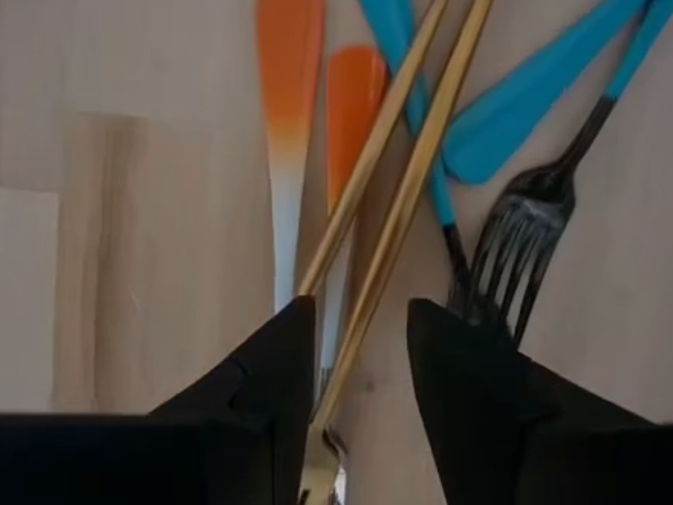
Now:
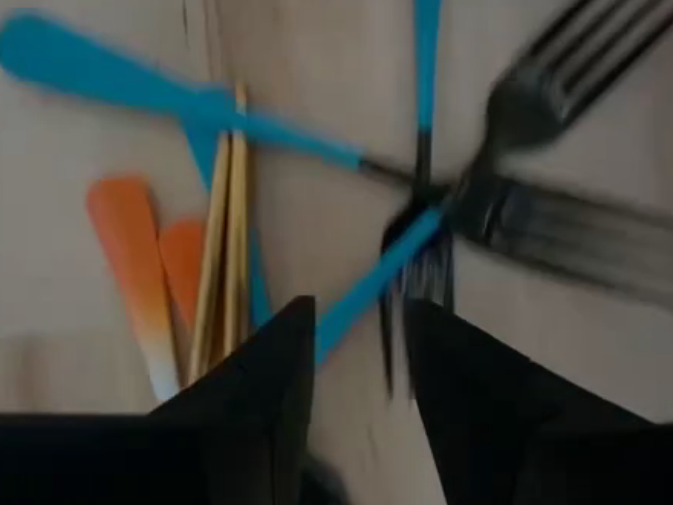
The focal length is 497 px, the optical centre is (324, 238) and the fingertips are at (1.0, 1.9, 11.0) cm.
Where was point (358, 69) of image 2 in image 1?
out of view
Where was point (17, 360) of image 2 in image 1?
[107, 144]
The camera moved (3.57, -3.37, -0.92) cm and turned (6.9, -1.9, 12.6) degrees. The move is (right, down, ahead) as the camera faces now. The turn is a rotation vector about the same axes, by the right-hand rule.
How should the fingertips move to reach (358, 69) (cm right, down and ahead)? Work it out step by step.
In image 1: out of view, so can't triangulate
Depth by eye ≈ 14.7 cm
Right of the camera = (x - centre x) · depth / focal length = (358 - 324) · 14.7 / 497 = 1.0 cm
Down from the camera = (y - centre y) · depth / focal length = (69 - 238) · 14.7 / 497 = -5.0 cm
Offset = (right, down, depth) - fingertips = (1.0, -5.0, 14.7) - (1.0, 1.9, 11.0) = (0.0, -6.9, 3.7) cm
Between the fingers? no
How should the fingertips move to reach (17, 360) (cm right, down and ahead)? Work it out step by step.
In image 1: (107, 144)
Lens distortion: small
Corrected for the turn = (107, 144) rotated by (-6.9, 1.9, -12.6) degrees = (120, 252)
Parallax in y = 252 - 360 = -108 px
Pixels from centre = 252 - 238 = 14 px
Depth = (focal length · move down - pixels from centre · move ahead) / parallax = (497 · (-3.37) - 14 · (-0.92)) / (-108) = (-1674.89 - (-12.88)) / (-108) = -1662.01 / (-108) = 15.4 cm
Right of the camera = (x - centre x) · depth / focal length = (17 - 324) · 15.4 / 497 = -9.5 cm
Down from the camera = (y - centre y) · depth / focal length = (360 - 238) · 15.4 / 497 = 3.8 cm
Offset = (right, down, depth) - fingertips = (-9.5, 3.8, 15.4) - (1.0, 1.9, 11.0) = (-10.5, 1.9, 4.4) cm
Between the fingers? no
